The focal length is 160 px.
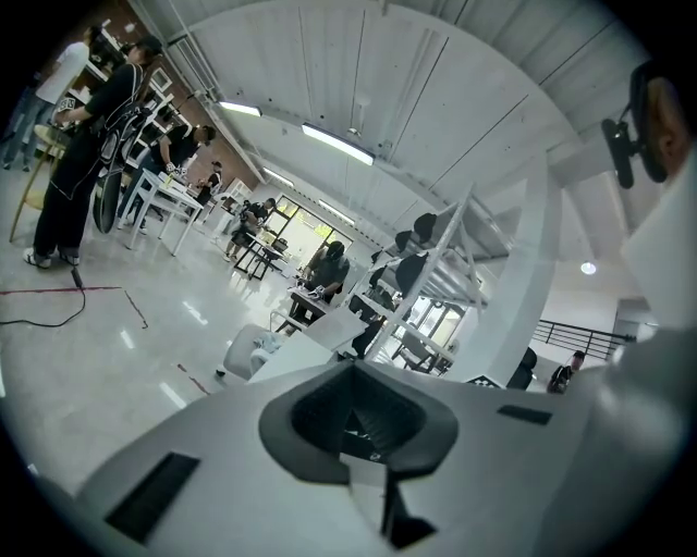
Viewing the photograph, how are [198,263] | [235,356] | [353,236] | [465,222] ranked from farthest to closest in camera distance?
1. [353,236]
2. [198,263]
3. [465,222]
4. [235,356]

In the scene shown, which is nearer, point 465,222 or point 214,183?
point 465,222

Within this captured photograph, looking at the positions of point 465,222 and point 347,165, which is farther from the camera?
point 347,165

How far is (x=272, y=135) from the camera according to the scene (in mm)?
2821

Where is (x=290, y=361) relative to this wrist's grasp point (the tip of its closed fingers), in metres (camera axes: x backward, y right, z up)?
(-0.296, -0.165, -0.170)

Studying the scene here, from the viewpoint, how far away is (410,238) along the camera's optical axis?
1498 mm

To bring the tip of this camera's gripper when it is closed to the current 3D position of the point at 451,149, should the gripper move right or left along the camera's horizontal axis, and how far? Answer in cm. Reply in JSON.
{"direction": "right", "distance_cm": 114.3}

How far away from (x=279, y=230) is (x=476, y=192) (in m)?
4.477

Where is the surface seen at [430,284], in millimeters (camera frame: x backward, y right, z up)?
(-1368, 733, -43)

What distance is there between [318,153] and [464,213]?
10.414 feet

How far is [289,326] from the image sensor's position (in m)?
2.126

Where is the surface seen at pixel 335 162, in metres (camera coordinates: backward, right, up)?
(-2.852, -0.242, 2.331)

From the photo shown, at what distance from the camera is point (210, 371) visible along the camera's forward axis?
2.789 feet

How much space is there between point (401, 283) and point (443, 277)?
47.3 cm

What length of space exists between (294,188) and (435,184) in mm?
3841

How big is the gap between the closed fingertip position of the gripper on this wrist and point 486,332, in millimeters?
941

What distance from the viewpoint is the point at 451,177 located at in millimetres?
1716

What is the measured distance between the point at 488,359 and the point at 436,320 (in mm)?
4750

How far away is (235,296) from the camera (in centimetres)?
205.4

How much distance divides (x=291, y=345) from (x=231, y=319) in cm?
156.5

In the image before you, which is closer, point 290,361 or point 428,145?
point 290,361

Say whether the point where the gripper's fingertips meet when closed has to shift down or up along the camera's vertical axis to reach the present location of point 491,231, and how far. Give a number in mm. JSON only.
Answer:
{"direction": "up", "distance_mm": 378}

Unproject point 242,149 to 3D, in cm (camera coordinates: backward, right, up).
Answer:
(-352.0, -306.6, 378.5)

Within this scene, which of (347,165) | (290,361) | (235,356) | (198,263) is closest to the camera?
(290,361)

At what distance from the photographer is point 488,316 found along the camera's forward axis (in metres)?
0.730

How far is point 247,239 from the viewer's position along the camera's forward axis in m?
3.139

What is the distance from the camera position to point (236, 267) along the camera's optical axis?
296.4cm
